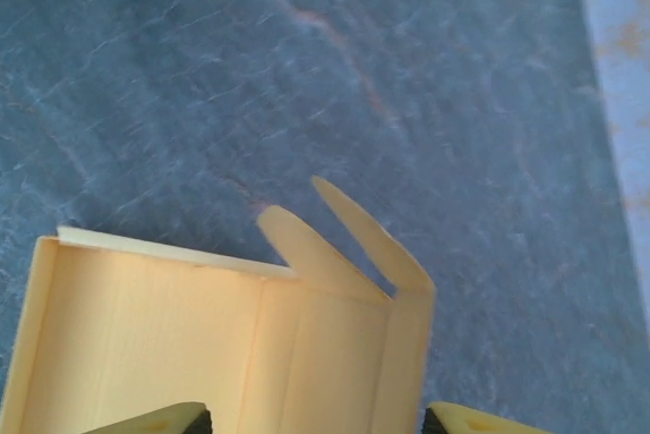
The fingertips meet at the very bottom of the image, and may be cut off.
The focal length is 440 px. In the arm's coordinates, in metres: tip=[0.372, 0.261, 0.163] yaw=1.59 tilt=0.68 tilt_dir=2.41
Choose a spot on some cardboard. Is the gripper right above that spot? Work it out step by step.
Cardboard: at (136, 341)
Going straight down, the gripper lands at: (177, 334)
Offset right in the picture ≈ -0.019 m
Offset up in the picture ≈ -0.002 m
Picture right, in the arm's axes = (cos(yaw), sin(yaw)) = (cos(1.59), sin(1.59)) = (-0.019, 1.000)
Picture up, in the arm's axes = (-sin(yaw), cos(yaw)) = (-1.000, -0.019)
Move = offset right × picture right + offset up × picture up = -0.019 × (-0.019, 1.000) + (-0.002) × (-1.000, -0.019) = (0.002, -0.019) m
New position = tip + move = (0.372, 0.261) + (0.002, -0.019) = (0.374, 0.242) m
Length of the move = √(0.002² + (-0.019)²) = 0.019 m
Lined up (within 0.02 m)? 0.019 < 0.02, so yes
